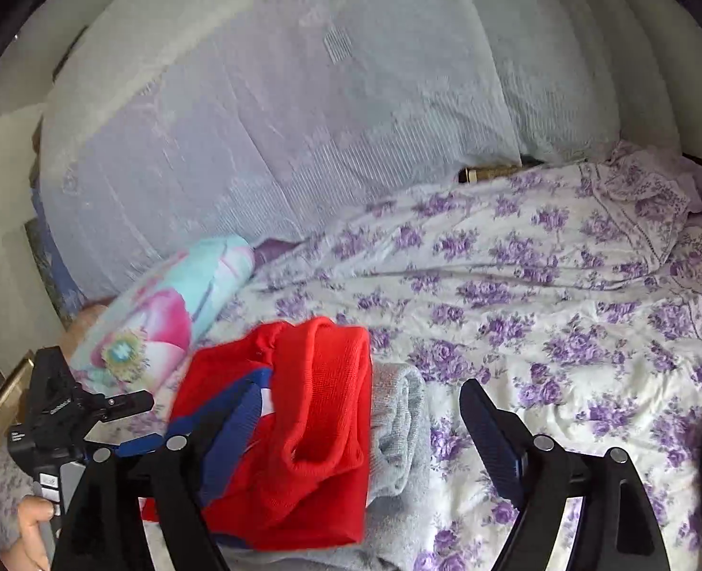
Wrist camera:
[INFO] line length point <440, 97> to point <476, 98> (centimetres): 5.7
[INFO] point <440, 97> z distance from camera (centimetres): 38.2
[INFO] point <509, 78> distance from point <582, 325> (centimetres): 39.1
[INFO] point <476, 98> depth value (centimetres): 36.5
[INFO] measured depth of point <358, 292> (centimetres): 43.2
